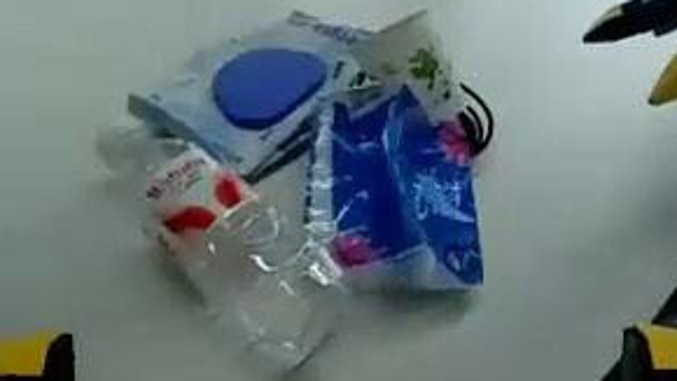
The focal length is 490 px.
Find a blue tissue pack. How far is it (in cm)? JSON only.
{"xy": [393, 209], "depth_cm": 27.2}
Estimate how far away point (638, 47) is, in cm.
68.0
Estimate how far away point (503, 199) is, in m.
0.352
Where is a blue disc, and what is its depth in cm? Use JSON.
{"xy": [264, 85], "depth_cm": 38.2}
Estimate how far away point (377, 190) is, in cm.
29.3
